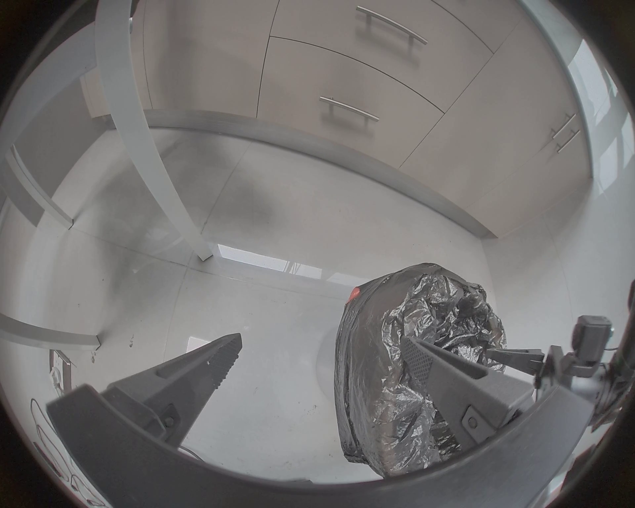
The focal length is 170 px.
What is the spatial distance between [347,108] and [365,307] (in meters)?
0.444

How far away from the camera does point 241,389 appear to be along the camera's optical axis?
0.248 meters

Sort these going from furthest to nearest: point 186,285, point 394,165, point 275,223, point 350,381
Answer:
point 394,165
point 275,223
point 186,285
point 350,381

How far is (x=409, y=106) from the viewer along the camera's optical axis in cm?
31.1

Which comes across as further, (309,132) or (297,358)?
(309,132)

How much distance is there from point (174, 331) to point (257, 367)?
17.3cm

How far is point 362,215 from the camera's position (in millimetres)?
511

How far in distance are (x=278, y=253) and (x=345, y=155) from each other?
0.417 m

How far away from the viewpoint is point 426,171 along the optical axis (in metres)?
0.475

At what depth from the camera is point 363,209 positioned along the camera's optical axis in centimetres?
52.4

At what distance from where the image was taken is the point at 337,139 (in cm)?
43.7

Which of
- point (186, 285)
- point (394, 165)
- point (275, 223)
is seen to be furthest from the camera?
point (394, 165)

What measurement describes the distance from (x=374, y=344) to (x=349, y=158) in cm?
59.1

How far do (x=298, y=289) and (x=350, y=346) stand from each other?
230 mm

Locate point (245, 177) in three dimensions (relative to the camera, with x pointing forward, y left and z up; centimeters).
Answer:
(43.5, 20.1, 21.7)

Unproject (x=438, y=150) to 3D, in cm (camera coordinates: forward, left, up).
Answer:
(39.9, -36.3, 31.1)

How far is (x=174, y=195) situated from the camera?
0.159 meters

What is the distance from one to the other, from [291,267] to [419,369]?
1.071 ft

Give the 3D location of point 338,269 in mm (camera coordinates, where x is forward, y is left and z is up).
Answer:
(410, -50, -35)

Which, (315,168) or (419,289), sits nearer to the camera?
(419,289)

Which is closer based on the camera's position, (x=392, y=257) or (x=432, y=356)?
(x=432, y=356)

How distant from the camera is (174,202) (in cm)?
16.5

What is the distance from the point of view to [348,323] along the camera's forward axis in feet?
0.567
